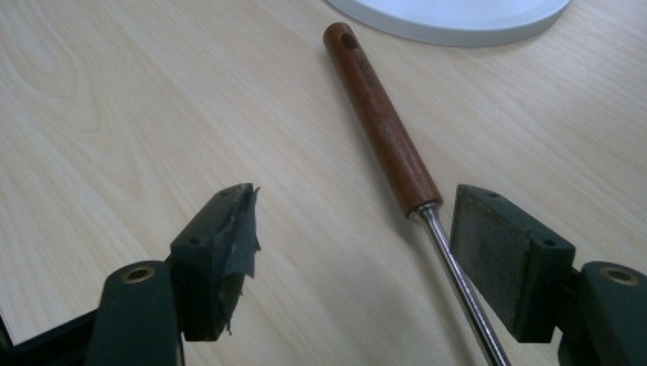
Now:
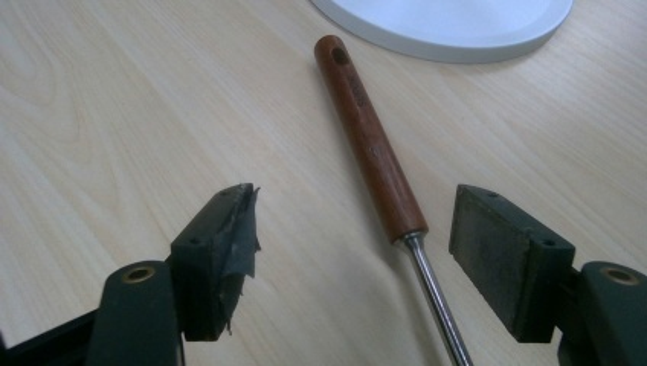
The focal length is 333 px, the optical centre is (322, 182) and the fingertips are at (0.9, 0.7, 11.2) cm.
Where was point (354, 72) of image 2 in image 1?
[363, 55]
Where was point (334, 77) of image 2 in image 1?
[344, 61]
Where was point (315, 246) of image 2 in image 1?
[331, 222]
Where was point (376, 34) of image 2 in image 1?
[382, 20]
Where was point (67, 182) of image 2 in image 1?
[91, 168]
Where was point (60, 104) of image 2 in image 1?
[81, 96]
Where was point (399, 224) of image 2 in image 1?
[413, 197]
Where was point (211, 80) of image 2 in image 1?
[224, 69]
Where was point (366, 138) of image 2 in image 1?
[377, 116]
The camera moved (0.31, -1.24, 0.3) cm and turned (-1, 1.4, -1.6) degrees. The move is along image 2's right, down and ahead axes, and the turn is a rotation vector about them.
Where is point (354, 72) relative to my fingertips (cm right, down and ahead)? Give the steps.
In image 1: (363, 55)
Lens distortion: small
Corrected for the turn = (363, 55) rotated by (1, -1.4, 1.6) degrees = (359, 50)
Disparity in y = 50 - 72 = -22 px
Pixels from centre = 50 - 182 = -132 px
Depth = (focal length · move down - pixels from centre · move ahead) / disparity = (333 · (-1.24) - (-132) · 0.3) / (-22) = (-412.92 - (-39.6)) / (-22) = -373.32 / (-22) = 17.0 cm
Right of the camera = (x - centre x) · depth / focal length = (354 - 322) · 17.0 / 333 = 1.6 cm
Down from the camera = (y - centre y) · depth / focal length = (72 - 182) · 17.0 / 333 = -5.6 cm
Offset = (right, down, depth) - fingertips = (1.6, -5.6, 17.0) - (0.9, 0.7, 11.2) = (0.7, -6.3, 5.8) cm
Between the fingers? no
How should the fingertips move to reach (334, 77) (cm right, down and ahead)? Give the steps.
In image 1: (344, 61)
Lens distortion: small
Corrected for the turn = (344, 61) rotated by (1, -1.4, 1.6) degrees = (339, 55)
Disparity in y = 55 - 77 = -22 px
Pixels from centre = 55 - 182 = -127 px
Depth = (focal length · move down - pixels from centre · move ahead) / disparity = (333 · (-1.24) - (-127) · 0.3) / (-22) = (-412.92 - (-38.1)) / (-22) = -374.82 / (-22) = 17.0 cm
Right of the camera = (x - centre x) · depth / focal length = (334 - 322) · 17.0 / 333 = 0.6 cm
Down from the camera = (y - centre y) · depth / focal length = (77 - 182) · 17.0 / 333 = -5.4 cm
Offset = (right, down, depth) - fingertips = (0.6, -5.4, 17.0) - (0.9, 0.7, 11.2) = (-0.3, -6.1, 5.8) cm
Between the fingers? no
